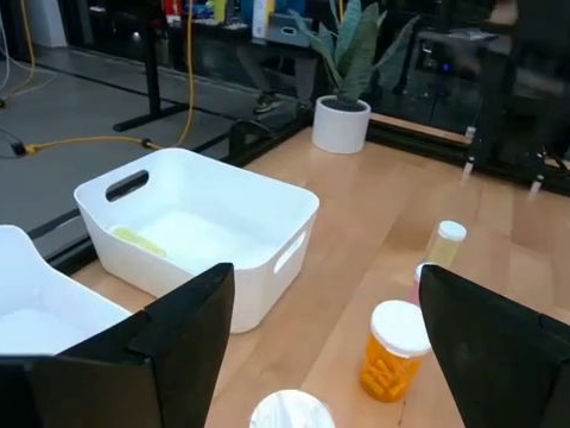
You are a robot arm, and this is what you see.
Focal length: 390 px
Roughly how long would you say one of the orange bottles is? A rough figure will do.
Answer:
approx. 3 inches
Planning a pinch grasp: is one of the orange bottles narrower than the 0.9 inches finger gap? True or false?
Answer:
false
